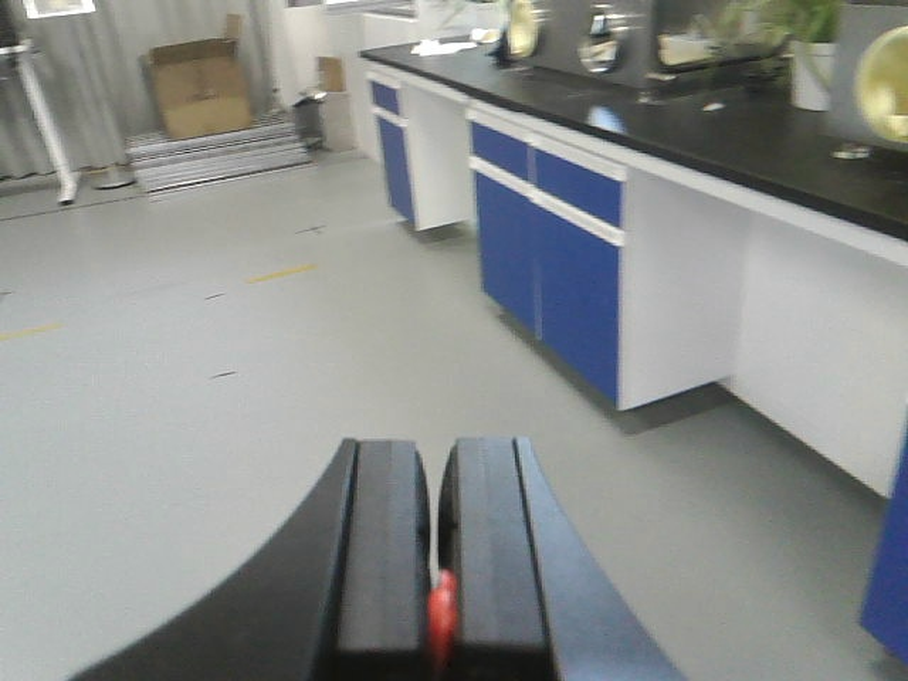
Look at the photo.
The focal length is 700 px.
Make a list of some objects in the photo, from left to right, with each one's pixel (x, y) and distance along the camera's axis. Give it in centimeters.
1. cardboard box: [200, 87], 408.8 cm
2. blue and white cabinet: [422, 131], 266.6 cm
3. blue and white cabinet: [549, 212], 172.7 cm
4. round metal device: [599, 51], 162.9 cm
5. green potted plant: [812, 26], 124.7 cm
6. round metal device: [881, 80], 97.3 cm
7. blue and white cabinet: [886, 609], 106.3 cm

